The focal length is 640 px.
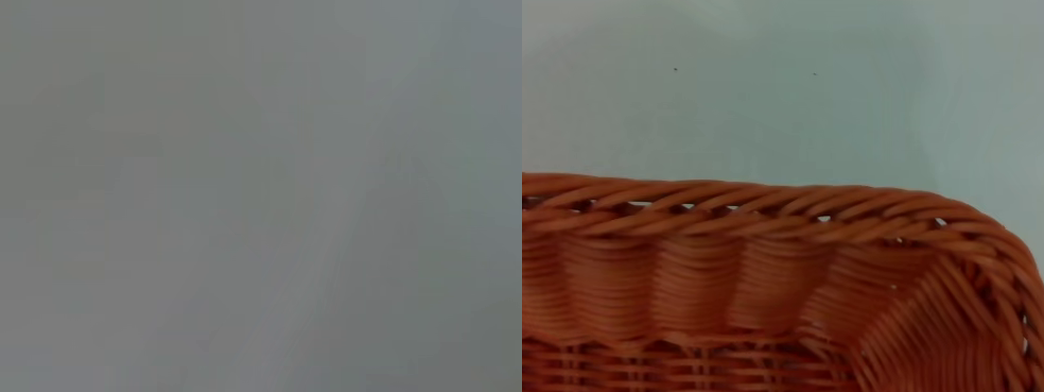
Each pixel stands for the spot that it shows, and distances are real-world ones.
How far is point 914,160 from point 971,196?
0.030 metres

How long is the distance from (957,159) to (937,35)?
0.200ft

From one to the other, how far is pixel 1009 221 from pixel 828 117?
0.306ft

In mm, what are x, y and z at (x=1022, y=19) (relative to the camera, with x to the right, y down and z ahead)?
(118, -87, 318)

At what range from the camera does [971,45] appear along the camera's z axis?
0.306 meters

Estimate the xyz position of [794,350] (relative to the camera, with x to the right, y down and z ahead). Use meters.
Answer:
(0.004, 0.059, 0.246)

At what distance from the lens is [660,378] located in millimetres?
239

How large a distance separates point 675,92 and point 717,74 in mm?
20

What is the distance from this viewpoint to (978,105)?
0.977 ft

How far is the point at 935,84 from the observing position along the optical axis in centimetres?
29.6

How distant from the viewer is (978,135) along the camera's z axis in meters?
0.293

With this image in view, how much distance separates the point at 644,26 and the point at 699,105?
0.042m

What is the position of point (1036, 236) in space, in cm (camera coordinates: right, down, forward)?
(11.4, 1.8, 28.5)

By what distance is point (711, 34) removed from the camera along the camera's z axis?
0.283 metres

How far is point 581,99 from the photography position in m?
0.267

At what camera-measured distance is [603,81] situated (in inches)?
10.64

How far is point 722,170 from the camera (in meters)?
0.269

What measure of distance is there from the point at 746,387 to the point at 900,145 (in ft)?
0.403
